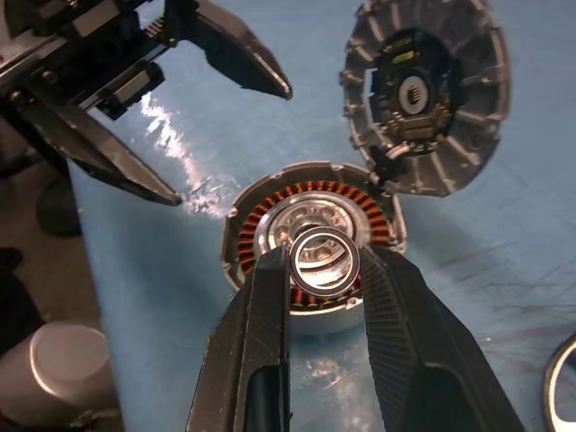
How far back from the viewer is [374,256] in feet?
0.29

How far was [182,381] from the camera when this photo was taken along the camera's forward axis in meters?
0.18

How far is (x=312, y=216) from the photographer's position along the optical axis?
0.18m

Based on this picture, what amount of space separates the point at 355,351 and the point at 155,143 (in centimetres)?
23.1

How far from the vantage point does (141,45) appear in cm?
17.0

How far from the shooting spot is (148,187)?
0.415 feet

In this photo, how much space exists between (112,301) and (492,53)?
23.5 centimetres

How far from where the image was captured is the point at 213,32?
161mm

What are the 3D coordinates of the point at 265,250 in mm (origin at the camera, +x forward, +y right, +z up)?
(178, -11, -17)

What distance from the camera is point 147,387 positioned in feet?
0.61

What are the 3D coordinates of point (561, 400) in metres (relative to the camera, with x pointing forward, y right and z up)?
(0.142, 0.112, -0.076)

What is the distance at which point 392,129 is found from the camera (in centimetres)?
17.1

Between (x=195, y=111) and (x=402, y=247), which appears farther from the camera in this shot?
(x=195, y=111)

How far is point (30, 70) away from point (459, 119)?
0.554ft

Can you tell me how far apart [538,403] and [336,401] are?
0.09 meters

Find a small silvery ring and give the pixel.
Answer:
(324, 286)

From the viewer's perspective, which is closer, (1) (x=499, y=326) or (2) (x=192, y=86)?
(1) (x=499, y=326)

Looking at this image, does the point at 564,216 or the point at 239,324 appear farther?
the point at 564,216
